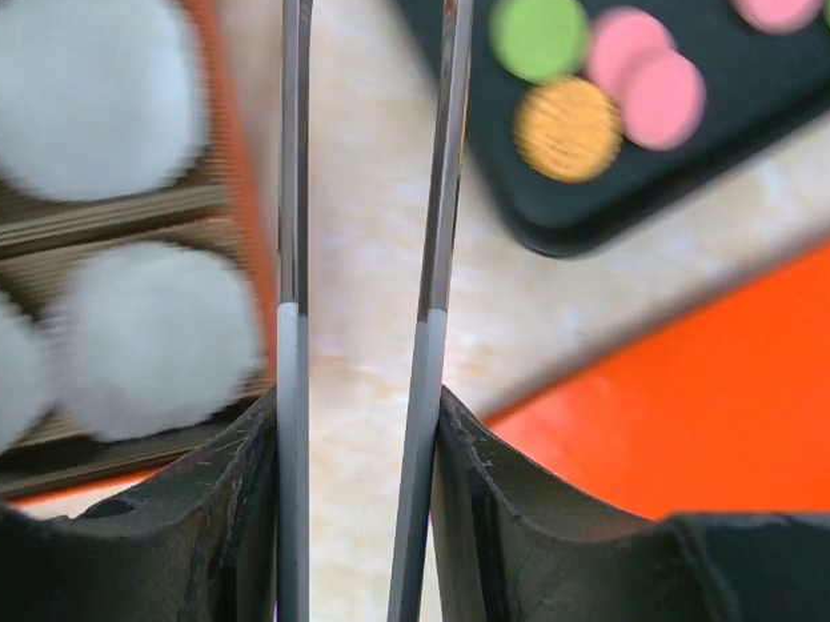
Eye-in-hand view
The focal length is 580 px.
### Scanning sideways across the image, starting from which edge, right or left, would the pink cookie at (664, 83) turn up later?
Left

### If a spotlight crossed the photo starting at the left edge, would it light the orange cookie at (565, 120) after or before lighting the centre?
After

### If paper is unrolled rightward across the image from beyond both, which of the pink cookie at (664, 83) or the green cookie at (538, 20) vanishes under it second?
The pink cookie

